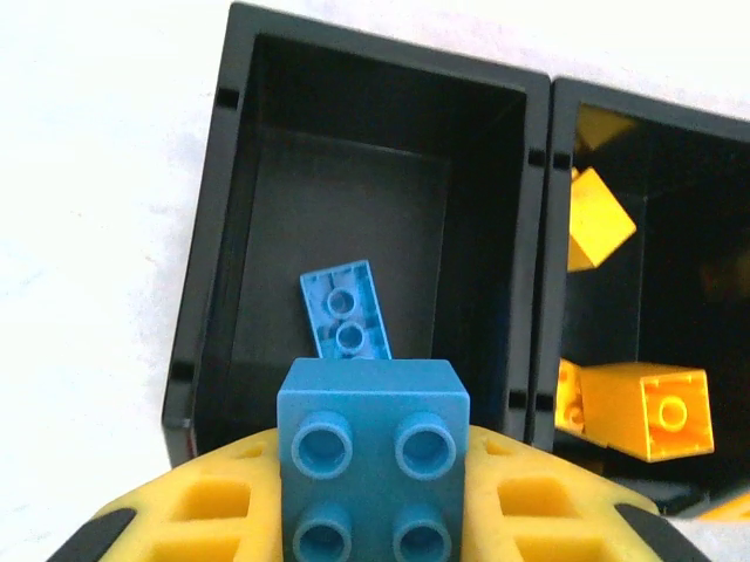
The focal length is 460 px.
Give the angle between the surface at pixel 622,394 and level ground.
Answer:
~88 deg
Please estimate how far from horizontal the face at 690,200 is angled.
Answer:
~90 deg
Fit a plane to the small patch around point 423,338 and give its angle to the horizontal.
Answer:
~1 deg
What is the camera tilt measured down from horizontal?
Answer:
~77 deg
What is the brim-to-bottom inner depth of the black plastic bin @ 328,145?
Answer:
~3.0 inches
